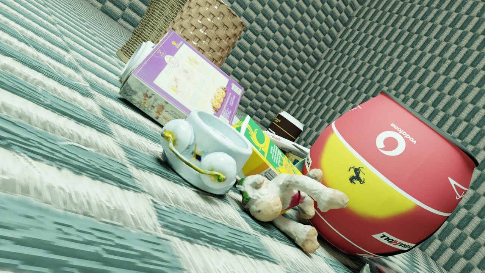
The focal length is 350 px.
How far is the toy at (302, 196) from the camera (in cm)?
37.0
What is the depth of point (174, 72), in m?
0.473
